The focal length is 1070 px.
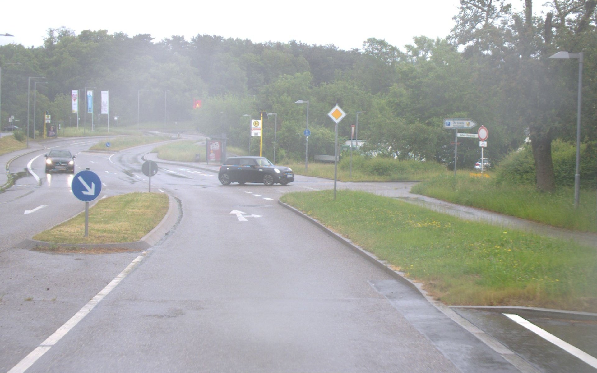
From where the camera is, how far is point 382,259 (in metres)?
16.6

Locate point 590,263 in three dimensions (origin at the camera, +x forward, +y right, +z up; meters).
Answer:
(13.41, 3.70, -1.01)

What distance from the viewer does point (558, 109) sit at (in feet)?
99.1

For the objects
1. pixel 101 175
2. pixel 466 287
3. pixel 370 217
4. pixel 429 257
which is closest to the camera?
pixel 466 287

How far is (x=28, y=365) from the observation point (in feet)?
27.3

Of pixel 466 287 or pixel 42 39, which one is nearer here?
pixel 466 287

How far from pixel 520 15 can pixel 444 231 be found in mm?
12020

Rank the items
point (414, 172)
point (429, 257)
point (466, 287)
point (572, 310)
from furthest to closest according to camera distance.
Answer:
point (414, 172), point (429, 257), point (466, 287), point (572, 310)

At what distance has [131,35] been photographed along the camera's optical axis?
1961cm

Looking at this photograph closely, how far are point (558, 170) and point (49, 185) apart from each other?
16.4 m

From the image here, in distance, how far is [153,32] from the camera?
64.4ft

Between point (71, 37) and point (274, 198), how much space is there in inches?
812

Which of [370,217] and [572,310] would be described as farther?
[370,217]

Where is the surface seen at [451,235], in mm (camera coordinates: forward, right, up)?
(19016, 2771, -938)

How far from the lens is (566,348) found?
9.18 metres

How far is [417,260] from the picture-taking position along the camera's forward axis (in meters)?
15.5

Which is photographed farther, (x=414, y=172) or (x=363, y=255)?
(x=414, y=172)

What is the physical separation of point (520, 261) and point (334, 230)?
32.8 ft

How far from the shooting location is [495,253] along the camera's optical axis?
50.2 ft

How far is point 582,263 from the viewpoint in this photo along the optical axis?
535 inches

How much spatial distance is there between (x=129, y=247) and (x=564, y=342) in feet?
33.4

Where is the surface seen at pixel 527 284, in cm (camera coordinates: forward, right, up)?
(1192, 259, -114)

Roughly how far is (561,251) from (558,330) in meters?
4.80
